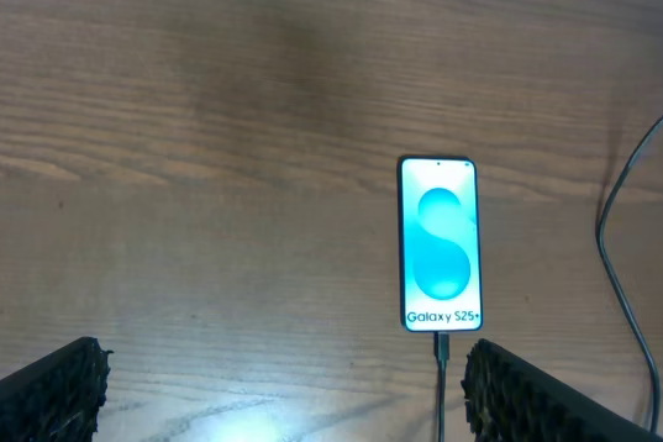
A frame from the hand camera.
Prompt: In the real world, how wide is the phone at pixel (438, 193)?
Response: approx. 7.4 cm

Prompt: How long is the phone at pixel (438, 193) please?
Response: approx. 15.7 cm

